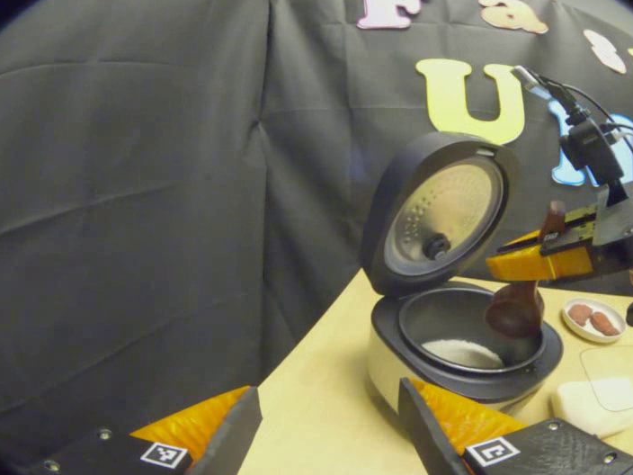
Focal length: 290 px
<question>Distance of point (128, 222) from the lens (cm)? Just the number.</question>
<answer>60.4</answer>
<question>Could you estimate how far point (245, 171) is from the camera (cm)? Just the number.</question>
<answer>89.5</answer>
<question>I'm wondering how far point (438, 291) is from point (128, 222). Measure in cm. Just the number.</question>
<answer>70.2</answer>
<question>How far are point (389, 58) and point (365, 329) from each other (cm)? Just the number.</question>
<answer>92.2</answer>
